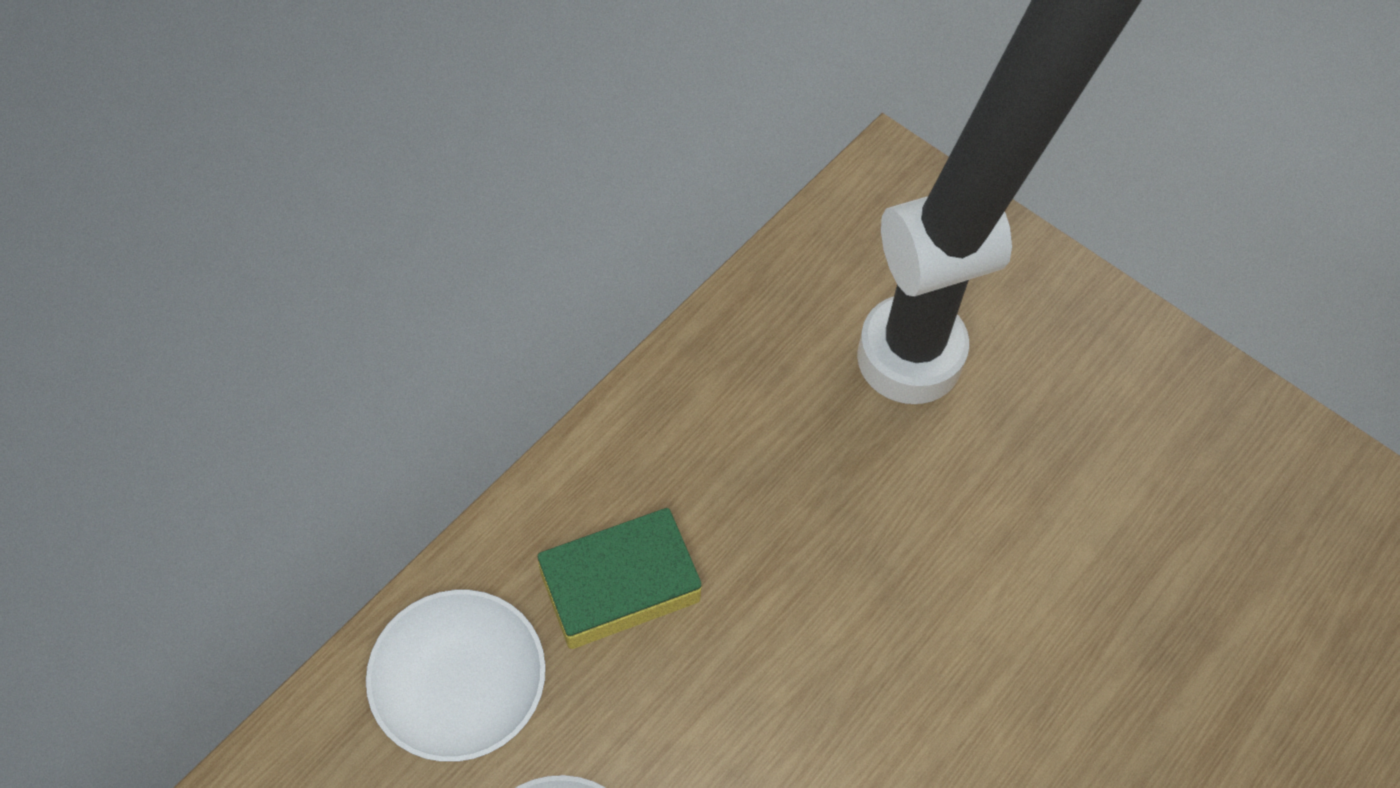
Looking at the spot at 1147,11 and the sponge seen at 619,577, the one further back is the spot at 1147,11.
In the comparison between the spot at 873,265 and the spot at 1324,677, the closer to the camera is the spot at 1324,677.
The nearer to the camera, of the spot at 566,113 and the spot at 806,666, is the spot at 806,666.
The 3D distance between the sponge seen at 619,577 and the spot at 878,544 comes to 0.187 metres.
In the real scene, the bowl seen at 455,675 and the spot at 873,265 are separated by 0.448 metres, point to point.
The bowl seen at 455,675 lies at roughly 0.984 metres from the camera.
